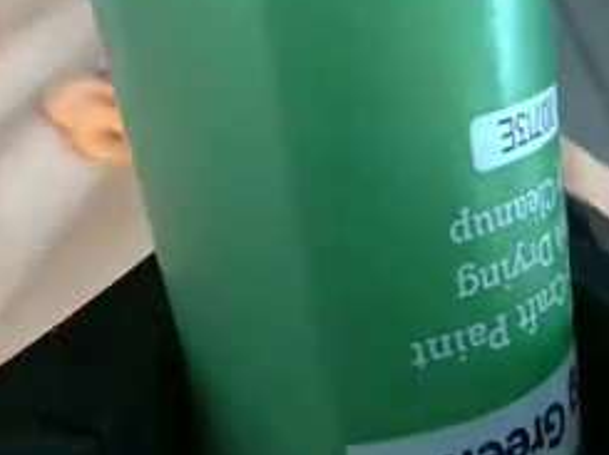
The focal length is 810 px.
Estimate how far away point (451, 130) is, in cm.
6.8
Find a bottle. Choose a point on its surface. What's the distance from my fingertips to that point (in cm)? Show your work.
Where the fingertips would meet: at (382, 276), depth ≈ 10.9 cm
Bottle: at (336, 16), depth ≈ 6.5 cm
Forward = object depth - fingertip depth = 6.5 - 10.9 = -4.4 cm
Right of the fingertips ≈ -0.8 cm
Down from the fingertips ≈ -2.8 cm
Straight-line distance = √(forward² + right² + down²) = √((-4.4)² + (-0.8)² + (-2.8)²) = 5.3 cm
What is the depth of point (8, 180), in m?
0.444
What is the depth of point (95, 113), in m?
0.504
